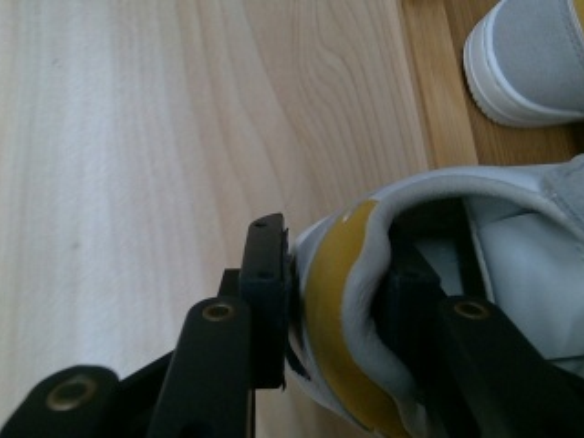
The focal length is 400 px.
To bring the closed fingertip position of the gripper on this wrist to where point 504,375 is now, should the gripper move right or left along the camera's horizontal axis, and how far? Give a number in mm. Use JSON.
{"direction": "right", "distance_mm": 22}

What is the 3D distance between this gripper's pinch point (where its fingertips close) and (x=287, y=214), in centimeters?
6.5

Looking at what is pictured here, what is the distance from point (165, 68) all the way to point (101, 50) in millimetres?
29

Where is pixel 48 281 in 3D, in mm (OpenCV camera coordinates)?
(-98, 25, 158)

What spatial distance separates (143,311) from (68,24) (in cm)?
13.2

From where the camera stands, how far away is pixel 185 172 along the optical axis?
173 millimetres

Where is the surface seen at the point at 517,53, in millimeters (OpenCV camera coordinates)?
(94, -69, 164)

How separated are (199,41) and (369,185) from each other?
10.4 centimetres

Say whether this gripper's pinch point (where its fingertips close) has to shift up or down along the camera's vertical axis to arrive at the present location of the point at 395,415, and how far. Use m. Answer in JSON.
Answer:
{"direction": "down", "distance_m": 0.032}

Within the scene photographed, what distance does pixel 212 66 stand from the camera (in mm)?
182

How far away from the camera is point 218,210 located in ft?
0.56

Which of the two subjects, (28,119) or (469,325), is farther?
(28,119)

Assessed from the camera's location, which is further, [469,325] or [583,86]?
[583,86]

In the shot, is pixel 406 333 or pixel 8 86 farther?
pixel 8 86

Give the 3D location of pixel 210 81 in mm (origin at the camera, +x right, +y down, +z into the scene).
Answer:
(-37, -63, 181)

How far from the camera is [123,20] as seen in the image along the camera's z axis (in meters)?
0.18

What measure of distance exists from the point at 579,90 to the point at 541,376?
0.488 ft

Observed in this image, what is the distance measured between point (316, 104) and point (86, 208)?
111 mm

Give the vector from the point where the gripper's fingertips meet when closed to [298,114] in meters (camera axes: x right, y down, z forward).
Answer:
(-0.005, -0.055, 0.072)

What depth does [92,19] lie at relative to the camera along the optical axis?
0.584 feet

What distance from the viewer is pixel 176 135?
175 millimetres

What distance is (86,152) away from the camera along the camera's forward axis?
16.8cm

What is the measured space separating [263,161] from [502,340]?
0.13 meters

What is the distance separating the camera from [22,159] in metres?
0.16

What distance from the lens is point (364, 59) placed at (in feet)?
0.64
